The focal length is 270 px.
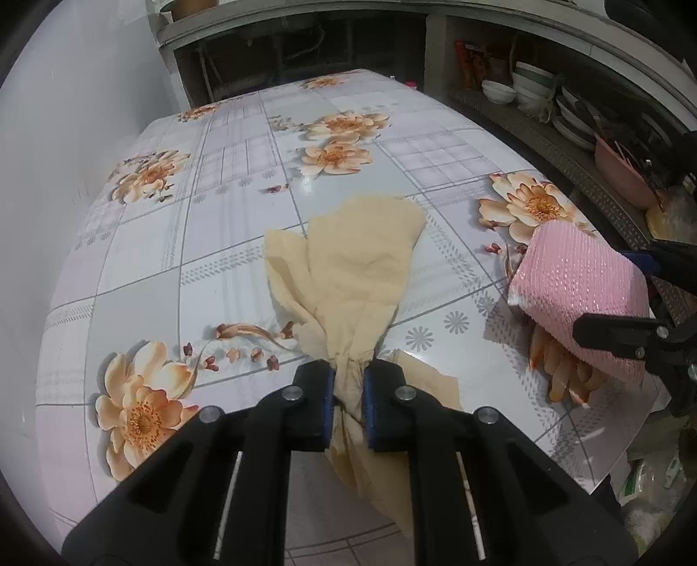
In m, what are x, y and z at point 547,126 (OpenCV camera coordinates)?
(0.618, -0.471, 0.563)

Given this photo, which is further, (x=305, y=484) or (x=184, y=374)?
(x=184, y=374)

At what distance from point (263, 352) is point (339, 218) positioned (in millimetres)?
92

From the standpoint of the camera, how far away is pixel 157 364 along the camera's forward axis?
0.426 ft

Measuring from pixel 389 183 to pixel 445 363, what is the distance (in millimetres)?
152

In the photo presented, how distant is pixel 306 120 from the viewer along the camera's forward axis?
0.31 meters

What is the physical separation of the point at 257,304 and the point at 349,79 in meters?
0.53

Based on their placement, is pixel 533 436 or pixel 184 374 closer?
pixel 533 436

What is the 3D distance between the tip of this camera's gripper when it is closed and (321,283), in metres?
0.04

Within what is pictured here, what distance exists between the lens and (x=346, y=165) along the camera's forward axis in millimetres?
235

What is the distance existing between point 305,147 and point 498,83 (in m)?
0.87

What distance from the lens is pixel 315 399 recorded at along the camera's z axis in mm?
78

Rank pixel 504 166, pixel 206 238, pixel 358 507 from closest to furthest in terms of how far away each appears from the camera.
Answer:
pixel 358 507
pixel 206 238
pixel 504 166

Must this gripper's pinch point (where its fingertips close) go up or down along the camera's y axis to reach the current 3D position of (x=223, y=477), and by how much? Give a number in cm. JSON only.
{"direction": "down", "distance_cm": 2.2}

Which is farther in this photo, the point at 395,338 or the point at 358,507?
the point at 395,338

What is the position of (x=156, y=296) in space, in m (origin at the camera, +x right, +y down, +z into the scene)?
(-0.142, 0.014, 0.159)

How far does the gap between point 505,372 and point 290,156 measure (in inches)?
10.43

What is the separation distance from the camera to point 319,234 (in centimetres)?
15.5

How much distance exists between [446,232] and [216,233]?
17.5cm

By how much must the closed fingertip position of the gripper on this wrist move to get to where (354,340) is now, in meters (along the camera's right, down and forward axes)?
(0.002, -0.008, -0.020)

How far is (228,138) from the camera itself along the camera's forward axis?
0.997 ft

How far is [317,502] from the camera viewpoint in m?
0.09

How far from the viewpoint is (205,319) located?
149mm

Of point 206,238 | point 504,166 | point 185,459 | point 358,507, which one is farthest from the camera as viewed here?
point 504,166

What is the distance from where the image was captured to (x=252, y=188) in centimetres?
22.3

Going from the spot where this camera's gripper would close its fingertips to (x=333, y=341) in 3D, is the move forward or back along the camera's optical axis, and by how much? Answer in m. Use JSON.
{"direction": "back", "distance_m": 0.020}

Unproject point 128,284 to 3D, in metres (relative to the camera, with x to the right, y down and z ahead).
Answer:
(-0.184, 0.006, 0.165)
